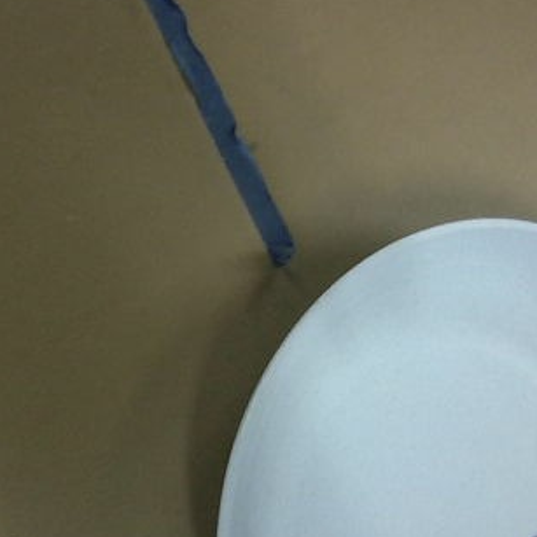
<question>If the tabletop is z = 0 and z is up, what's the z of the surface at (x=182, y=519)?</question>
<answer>0.0 centimetres</answer>
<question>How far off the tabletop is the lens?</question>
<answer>25.2 centimetres</answer>
